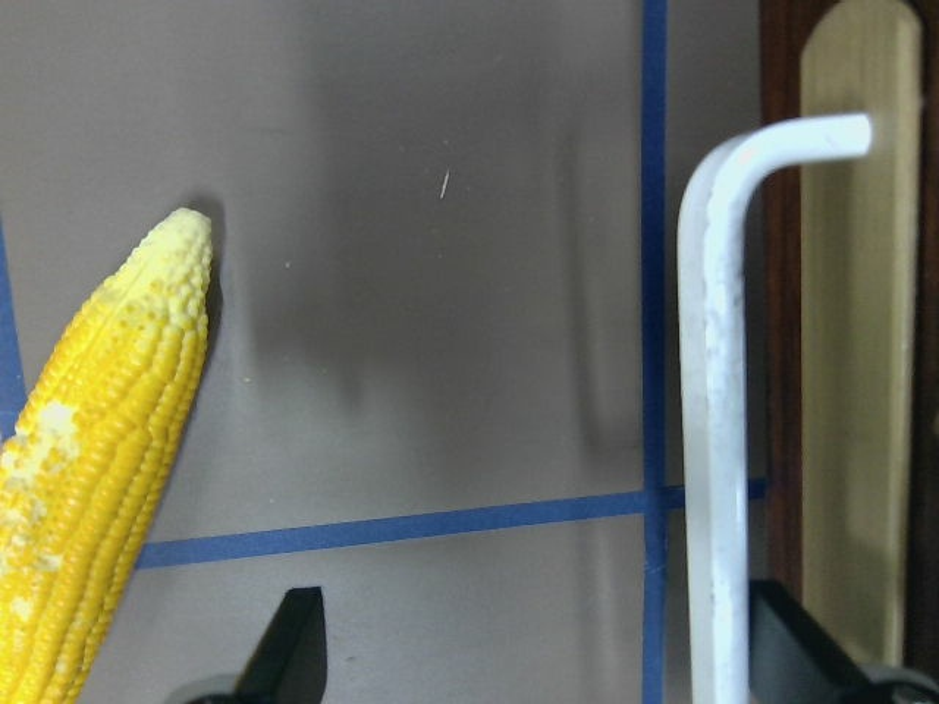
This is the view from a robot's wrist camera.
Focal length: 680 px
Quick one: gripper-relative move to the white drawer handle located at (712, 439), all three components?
The three-part move needed to put the fingertips on the white drawer handle located at (712, 439) is 33 mm right, 45 mm up and 27 mm back.
